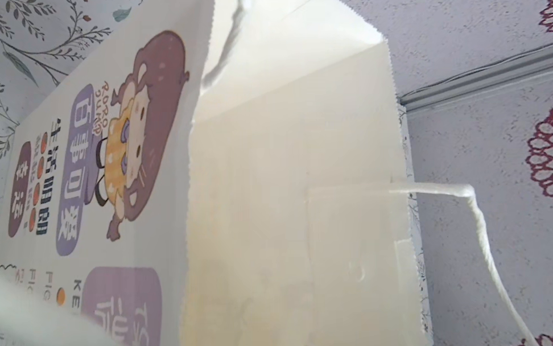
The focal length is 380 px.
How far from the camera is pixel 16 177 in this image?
22.8 centimetres

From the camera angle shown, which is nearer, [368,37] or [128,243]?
[128,243]

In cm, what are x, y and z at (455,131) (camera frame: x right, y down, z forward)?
(36.2, -8.7, 96.6)

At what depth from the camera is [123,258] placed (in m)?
0.111

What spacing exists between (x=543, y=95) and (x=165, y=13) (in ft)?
3.010

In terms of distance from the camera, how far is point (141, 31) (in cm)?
13.2

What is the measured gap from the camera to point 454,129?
969 mm

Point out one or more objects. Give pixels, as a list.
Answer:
- white cord handle [28,305]

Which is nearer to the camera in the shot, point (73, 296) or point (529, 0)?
point (73, 296)

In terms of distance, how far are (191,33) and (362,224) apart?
0.412ft

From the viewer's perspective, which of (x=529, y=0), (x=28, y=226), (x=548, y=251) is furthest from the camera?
(x=548, y=251)

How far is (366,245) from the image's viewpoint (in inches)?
7.81

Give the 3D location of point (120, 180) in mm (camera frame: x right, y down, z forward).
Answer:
(-53, 2, 122)

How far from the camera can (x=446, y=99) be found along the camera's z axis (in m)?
0.978

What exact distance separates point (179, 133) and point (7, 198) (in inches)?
8.52

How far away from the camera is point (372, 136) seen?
8.08 inches

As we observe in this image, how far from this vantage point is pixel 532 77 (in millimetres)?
892

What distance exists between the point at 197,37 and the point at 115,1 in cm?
37.1
